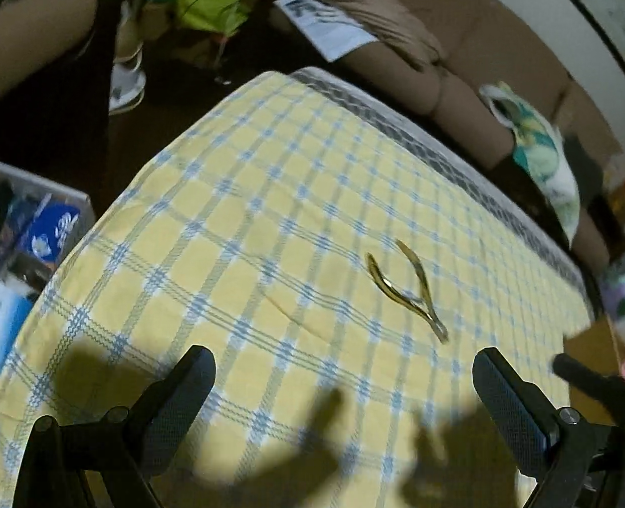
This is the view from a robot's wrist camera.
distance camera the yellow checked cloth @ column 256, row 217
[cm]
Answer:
From the lens, the yellow checked cloth @ column 256, row 217 is about 22.2 cm away.
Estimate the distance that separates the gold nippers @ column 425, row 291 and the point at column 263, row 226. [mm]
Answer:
The Euclidean distance from the gold nippers @ column 425, row 291 to the point at column 263, row 226 measures 150 mm.
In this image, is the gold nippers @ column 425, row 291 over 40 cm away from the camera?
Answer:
nope
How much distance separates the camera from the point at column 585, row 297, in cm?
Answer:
The depth of the point at column 585, row 297 is 52.2 cm.
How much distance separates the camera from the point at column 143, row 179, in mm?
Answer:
Relative to the camera, the point at column 143, row 179 sits at a depth of 197 mm.
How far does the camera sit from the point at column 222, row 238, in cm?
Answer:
The estimated depth of the point at column 222, row 238 from the camera is 20.1 cm.
